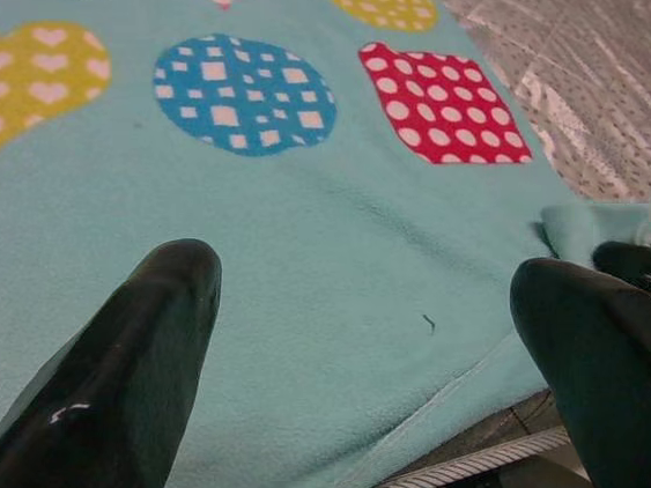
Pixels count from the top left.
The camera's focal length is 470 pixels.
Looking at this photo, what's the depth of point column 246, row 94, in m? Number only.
0.336
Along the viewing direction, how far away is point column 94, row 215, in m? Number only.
0.245
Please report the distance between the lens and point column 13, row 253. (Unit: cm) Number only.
22.0
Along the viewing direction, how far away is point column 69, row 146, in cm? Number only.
26.6
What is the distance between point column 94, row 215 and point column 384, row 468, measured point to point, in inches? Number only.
7.5
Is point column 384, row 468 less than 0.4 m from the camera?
Yes
